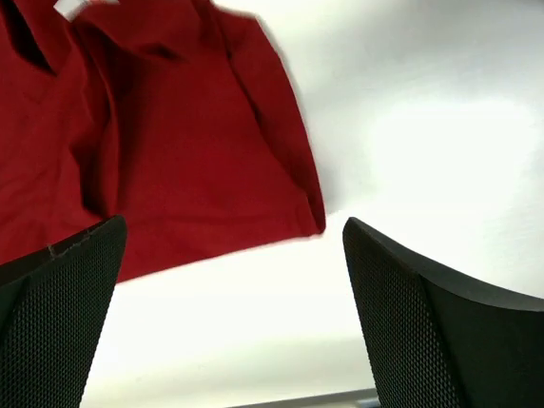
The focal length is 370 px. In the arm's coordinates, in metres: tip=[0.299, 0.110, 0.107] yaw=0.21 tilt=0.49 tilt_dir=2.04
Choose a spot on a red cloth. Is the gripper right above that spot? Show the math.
Red cloth: pixel (149, 110)
Where the gripper would land: (259, 152)
Offset right in the image ~ -0.067 m
Offset up in the image ~ 0.025 m
Image right, in the arm's axes = (cos(yaw), sin(yaw)) = (cos(0.21), sin(0.21)) = (0.978, 0.208)
Image up, in the arm's axes = (-sin(yaw), cos(yaw)) = (-0.208, 0.978)
Move = offset right * image right + offset up * image up = -0.067 * (0.978, 0.208) + 0.025 * (-0.208, 0.978) = (-0.071, 0.011) m
Goal = tip + move = (0.299, 0.110) + (-0.071, 0.011) = (0.228, 0.121) m
Distance to move = sqrt((-0.071)**2 + 0.011**2) = 0.072 m
Lined up (within 0.02 m)? 0.072 >= 0.02, so no
